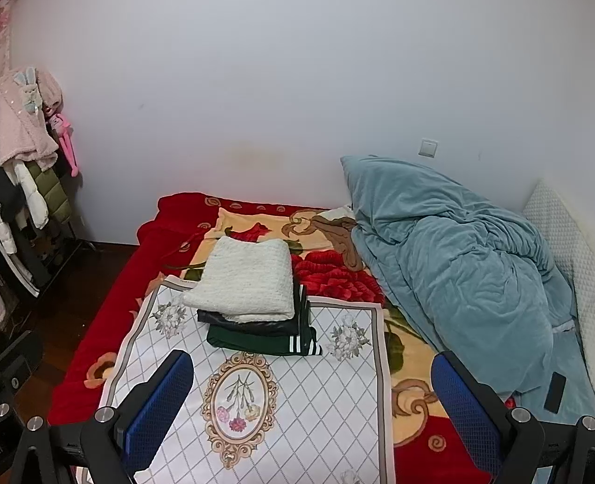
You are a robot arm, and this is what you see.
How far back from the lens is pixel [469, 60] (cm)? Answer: Roughly 99 centimeters.
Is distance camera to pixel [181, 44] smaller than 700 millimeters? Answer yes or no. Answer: no
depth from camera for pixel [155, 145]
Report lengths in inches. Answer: It's roughly 57 inches from the lens.
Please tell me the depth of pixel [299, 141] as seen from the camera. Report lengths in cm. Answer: It's about 138 centimeters away.
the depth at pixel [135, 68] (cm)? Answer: Close to 116 centimeters.
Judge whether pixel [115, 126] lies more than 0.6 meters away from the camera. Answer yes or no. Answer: yes
